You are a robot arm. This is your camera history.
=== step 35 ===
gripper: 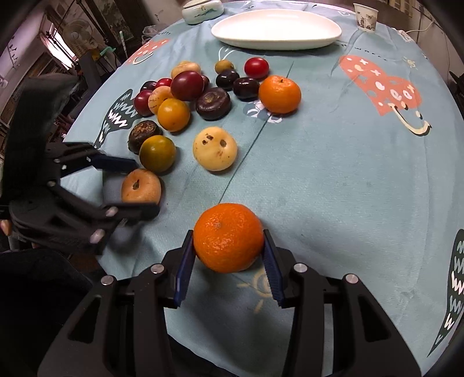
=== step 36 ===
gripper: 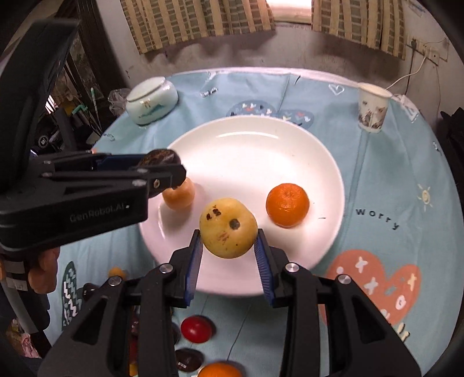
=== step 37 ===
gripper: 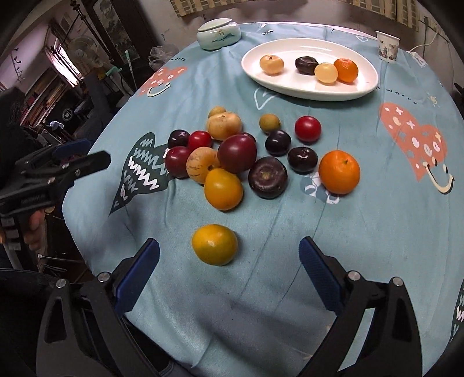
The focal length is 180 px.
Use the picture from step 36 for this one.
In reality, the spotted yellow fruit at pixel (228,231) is 3.6 cm wide.
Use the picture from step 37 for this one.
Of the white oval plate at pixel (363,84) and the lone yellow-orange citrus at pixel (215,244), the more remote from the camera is the white oval plate.
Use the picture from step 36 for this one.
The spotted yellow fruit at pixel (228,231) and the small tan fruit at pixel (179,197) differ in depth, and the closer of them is the spotted yellow fruit.
